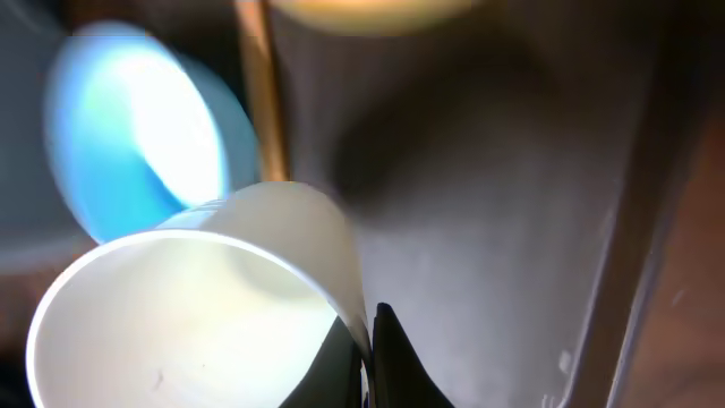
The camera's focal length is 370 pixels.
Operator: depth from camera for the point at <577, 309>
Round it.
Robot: ~0.17 m
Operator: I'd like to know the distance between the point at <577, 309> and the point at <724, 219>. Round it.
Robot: ~0.07 m
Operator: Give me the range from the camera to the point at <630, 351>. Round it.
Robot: ~0.17 m
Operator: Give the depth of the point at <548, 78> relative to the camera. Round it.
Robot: ~0.16 m
